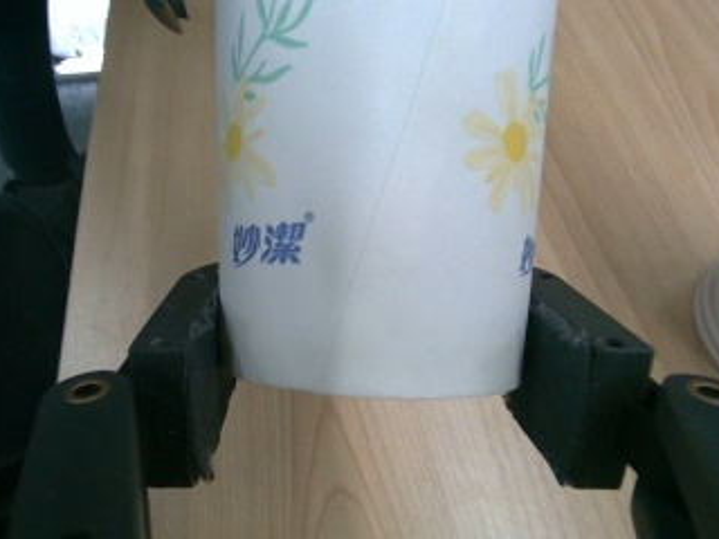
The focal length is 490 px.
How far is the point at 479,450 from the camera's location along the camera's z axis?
0.578ft

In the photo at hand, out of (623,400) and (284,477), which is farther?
(284,477)

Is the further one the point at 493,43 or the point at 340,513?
the point at 340,513

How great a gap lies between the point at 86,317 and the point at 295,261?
0.535ft

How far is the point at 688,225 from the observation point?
23.4 cm

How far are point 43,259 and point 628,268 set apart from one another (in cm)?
30.4

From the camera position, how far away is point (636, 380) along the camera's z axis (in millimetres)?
67

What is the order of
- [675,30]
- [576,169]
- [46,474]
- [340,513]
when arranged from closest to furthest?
[46,474] → [340,513] → [576,169] → [675,30]

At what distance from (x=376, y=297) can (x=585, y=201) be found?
0.205 meters

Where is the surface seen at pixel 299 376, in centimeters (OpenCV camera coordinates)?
(-0.8, 1.5, 6.7)

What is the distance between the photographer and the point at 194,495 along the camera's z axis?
16.0cm

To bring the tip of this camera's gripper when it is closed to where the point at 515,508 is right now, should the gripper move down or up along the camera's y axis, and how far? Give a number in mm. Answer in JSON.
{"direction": "down", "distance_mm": 74}

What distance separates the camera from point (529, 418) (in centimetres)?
8.3

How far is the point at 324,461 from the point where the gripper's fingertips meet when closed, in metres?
0.084

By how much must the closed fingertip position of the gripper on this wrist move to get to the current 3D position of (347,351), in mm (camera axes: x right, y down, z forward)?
(-1, 4, -48)

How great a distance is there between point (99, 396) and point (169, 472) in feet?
0.051

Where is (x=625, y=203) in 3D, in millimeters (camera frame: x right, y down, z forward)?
(124, -31, 238)

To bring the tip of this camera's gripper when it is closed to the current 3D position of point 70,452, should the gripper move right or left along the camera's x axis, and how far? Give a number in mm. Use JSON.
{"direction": "left", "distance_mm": 30}

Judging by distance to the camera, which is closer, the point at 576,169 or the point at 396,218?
the point at 396,218

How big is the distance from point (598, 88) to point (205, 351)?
28.2 centimetres

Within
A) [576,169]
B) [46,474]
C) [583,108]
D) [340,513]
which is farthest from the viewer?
[583,108]

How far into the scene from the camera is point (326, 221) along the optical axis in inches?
2.45

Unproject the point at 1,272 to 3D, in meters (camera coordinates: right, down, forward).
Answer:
(-0.192, 0.002, 0.245)

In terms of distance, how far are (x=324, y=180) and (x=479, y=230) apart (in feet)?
0.070

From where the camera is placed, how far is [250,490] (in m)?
0.163

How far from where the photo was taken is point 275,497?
162 millimetres

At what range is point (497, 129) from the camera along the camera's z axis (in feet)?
0.209
